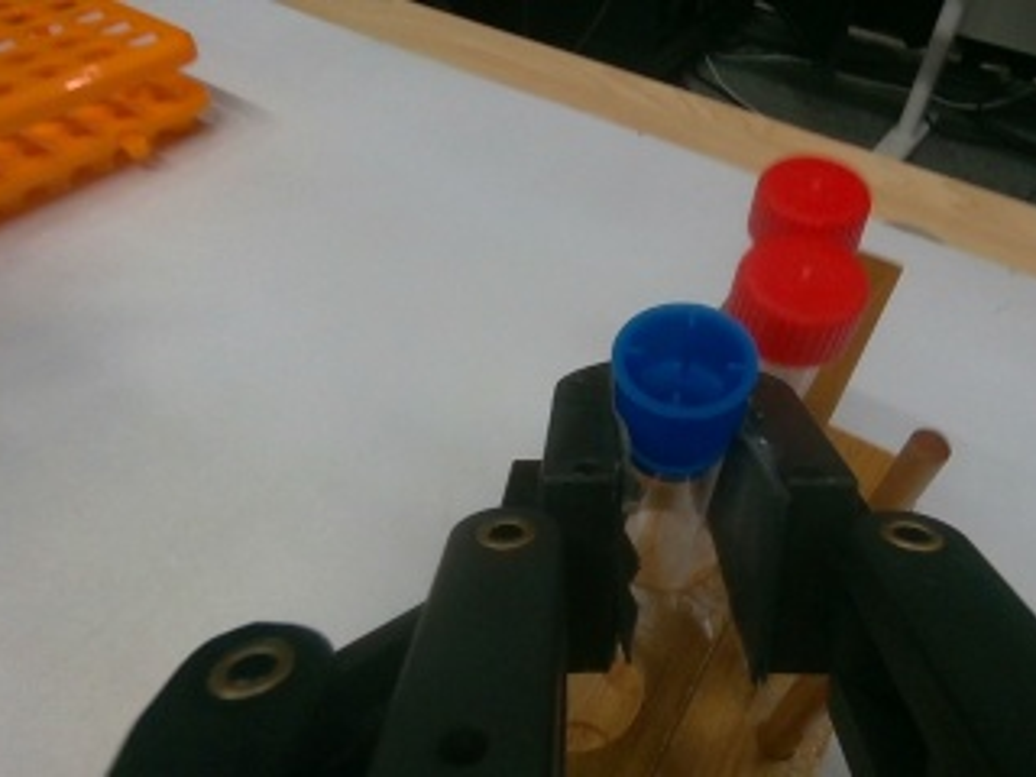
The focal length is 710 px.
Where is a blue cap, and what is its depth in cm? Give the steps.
Position in the image: (687, 370)
Edge pixels: (616, 390), (749, 390)
Size in the image = 749 - 616 = 133 px
Real size: about 1.3 cm
Depth = focal length * real size / size in the image = 710 * 1.3 / 133 = 6.9 cm
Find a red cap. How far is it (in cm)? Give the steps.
Position in the image: (801, 286)
Edge pixels: (737, 281), (856, 321)
Size in the image = sqrt((856 - 737)^2 + (321 - 281)^2) = 126 px
Real size: about 1.9 cm
Depth = focal length * real size / size in the image = 710 * 1.9 / 126 = 10.7 cm
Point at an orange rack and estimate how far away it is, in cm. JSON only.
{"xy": [53, 89], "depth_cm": 30.9}
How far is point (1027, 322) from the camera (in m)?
0.30
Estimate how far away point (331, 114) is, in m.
0.39
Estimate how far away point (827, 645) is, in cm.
7.7
